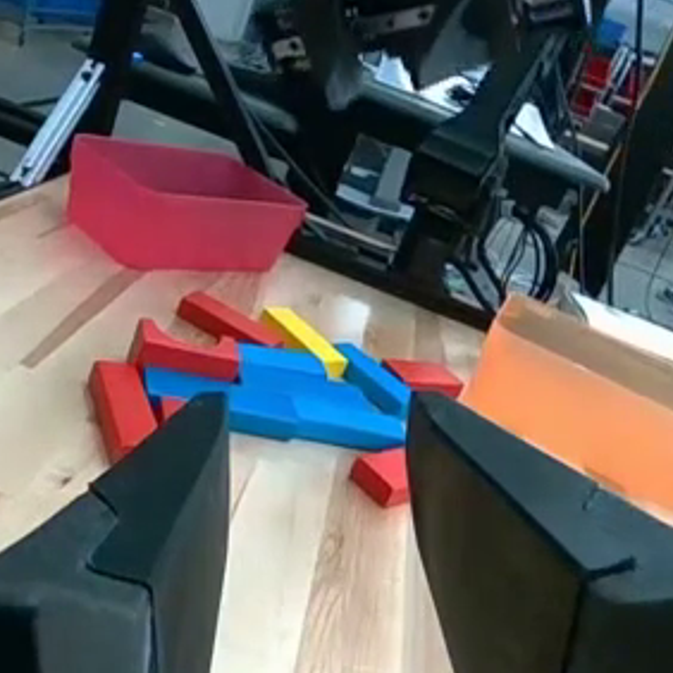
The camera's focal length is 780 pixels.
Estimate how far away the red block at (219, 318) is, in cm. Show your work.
Physical span ≈ 7.5 cm
Endpoints: (182, 300), (276, 347)
Apparent span = √((276 - 182)² + (347 - 300)²) = 105 px
Depth = focal length · physical span / apparent span = 780 · 7.5 / 105 = 55.7 cm
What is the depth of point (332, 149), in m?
1.14
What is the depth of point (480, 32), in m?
0.40
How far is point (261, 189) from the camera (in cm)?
72.8
